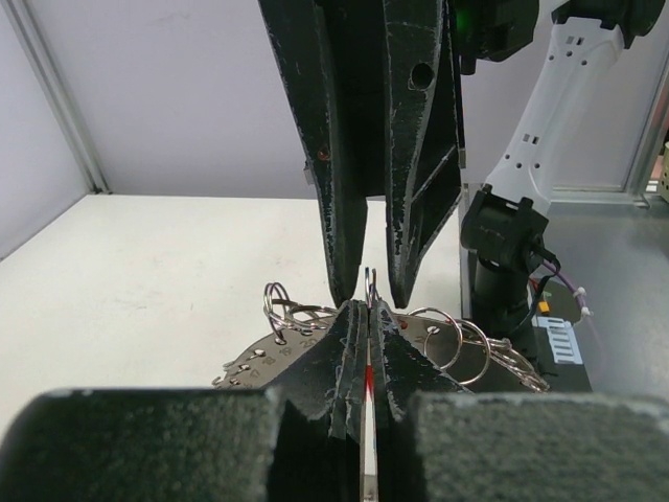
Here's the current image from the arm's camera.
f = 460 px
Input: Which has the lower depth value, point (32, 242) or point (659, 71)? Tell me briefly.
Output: Point (659, 71) is nearer.
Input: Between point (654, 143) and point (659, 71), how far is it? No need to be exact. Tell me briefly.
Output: About 11 centimeters apart.
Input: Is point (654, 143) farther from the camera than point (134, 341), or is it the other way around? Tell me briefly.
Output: I think point (654, 143).
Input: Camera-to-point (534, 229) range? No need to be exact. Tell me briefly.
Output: 46 centimeters, roughly.
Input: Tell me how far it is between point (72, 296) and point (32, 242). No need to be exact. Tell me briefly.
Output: It's about 20 centimeters.
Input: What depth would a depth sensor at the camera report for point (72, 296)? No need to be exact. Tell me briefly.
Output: Point (72, 296) sits about 64 centimeters away.
